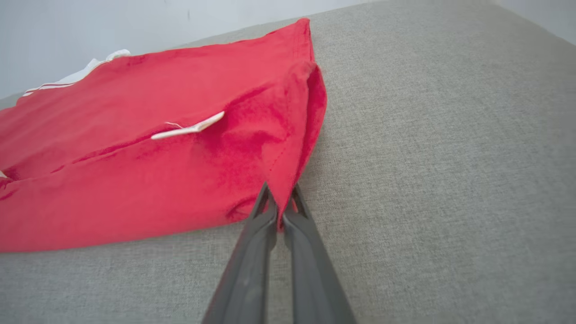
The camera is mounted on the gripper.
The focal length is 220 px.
How far does the camera sit from the spot at pixel x=148, y=89? Roughly is fine.

9 inches.

How far does the camera sit from the spot at pixel x=482, y=19? Roughly is fine.

9 inches.

How far does the camera sit from the spot at pixel x=398, y=105? Roughly is fine.

7 inches.

How far does the camera sit from the spot at pixel x=345, y=100? Roughly is fine.

7 inches.

How far does the camera sit from the spot at pixel x=459, y=93? Roughly is fine.

6 inches.

How far does the camera sit from the spot at pixel x=363, y=223? Roughly is fine.

5 inches.

How far away from the viewer does the spot at pixel x=376, y=224 sit? Roughly is fine.

5 inches.

Checking: how far is the spot at pixel x=363, y=223 from the spot at pixel x=148, y=89? Roughly is fine.

9 inches.

